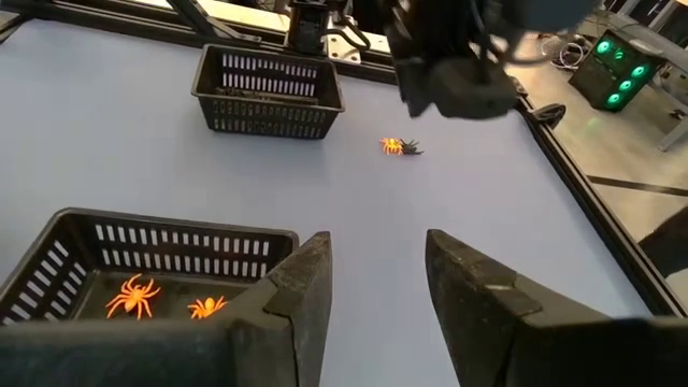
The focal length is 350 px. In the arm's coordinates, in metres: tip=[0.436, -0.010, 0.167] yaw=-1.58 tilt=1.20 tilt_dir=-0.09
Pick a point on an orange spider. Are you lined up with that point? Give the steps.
Orange spider: at (132, 297)
Spot straight below the gripper: below the picture
Offset right in the picture ≈ -0.124 m
Offset up in the picture ≈ 0.059 m
Picture right, in the arm's axes = (cos(yaw), sin(yaw)) = (cos(-1.58), sin(-1.58)) = (-0.009, -1.000)
Picture up, in the arm's axes = (-sin(yaw), cos(yaw)) = (1.000, -0.009)
Move = offset right * picture right + offset up * picture up = -0.124 * (-0.009, -1.000) + 0.059 * (1.000, -0.009) = (0.060, 0.123) m
New position = tip + move = (0.436, -0.010) + (0.060, 0.123) = (0.496, 0.113) m
Length of the move = sqrt(0.060^2 + 0.123^2) = 0.137 m
Lined up (within 0.02 m)? 0.137 >= 0.02, so no
